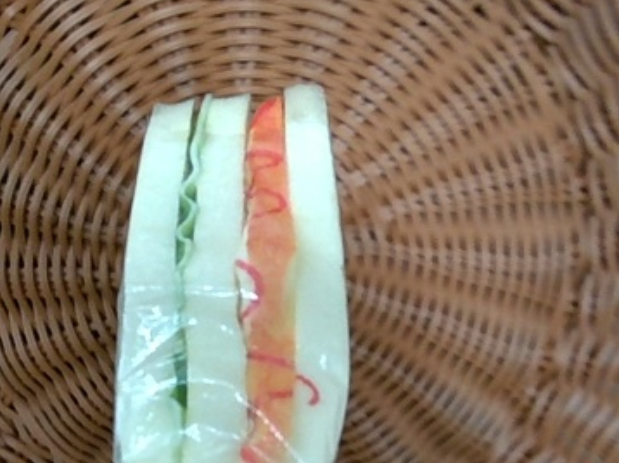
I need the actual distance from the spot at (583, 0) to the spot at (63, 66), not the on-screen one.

Approximately 15.6 cm

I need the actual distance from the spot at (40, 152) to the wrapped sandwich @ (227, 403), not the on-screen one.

Approximately 11.7 cm

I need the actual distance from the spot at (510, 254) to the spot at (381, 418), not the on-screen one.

Approximately 7.0 cm

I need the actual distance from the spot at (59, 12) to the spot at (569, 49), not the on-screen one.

Approximately 15.5 cm

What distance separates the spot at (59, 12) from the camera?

Approximately 21.0 cm

